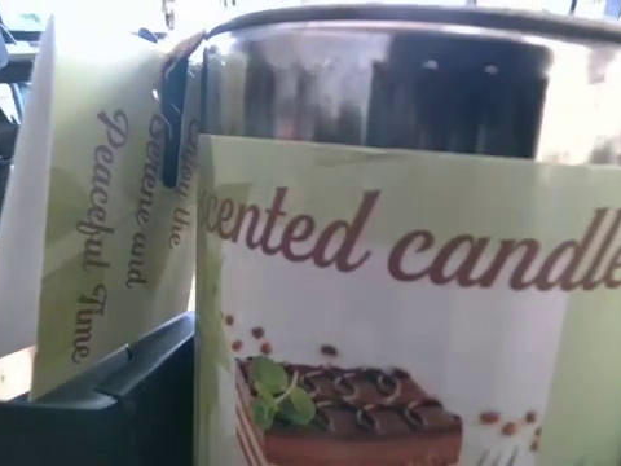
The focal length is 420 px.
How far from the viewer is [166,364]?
7.1cm

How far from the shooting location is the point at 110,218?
7.8 cm

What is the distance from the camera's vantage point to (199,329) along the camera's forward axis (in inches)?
2.75

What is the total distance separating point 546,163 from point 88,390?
0.220ft

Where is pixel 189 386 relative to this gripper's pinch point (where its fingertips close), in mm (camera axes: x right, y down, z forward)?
(-44, 10, -29)

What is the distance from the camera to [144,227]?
3.30 inches

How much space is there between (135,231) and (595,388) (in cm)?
8.0

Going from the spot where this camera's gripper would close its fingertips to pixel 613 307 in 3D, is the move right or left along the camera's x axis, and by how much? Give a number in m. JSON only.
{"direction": "right", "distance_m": 0.017}

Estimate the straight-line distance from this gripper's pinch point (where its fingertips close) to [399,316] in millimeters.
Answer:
59

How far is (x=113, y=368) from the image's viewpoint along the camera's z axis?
68mm

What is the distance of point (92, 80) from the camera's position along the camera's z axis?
7.0 cm

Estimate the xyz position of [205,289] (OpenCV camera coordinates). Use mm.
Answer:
(-16, 9, 67)

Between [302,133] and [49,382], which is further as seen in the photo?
[49,382]

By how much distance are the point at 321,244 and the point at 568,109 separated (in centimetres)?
3.2

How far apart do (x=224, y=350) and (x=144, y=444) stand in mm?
20

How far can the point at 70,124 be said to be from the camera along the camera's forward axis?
69 mm

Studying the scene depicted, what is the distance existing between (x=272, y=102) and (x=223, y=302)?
0.029 metres

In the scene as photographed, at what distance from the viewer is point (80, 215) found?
0.244ft

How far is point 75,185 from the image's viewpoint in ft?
0.237

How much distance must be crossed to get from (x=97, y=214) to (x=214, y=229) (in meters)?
0.026

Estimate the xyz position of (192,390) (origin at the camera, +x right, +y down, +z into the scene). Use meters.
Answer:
(-0.021, 0.029, 0.079)

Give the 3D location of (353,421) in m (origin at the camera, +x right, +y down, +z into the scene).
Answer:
(0.006, 0.024, 0.054)

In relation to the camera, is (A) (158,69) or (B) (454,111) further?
(A) (158,69)

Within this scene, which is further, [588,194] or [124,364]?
[124,364]
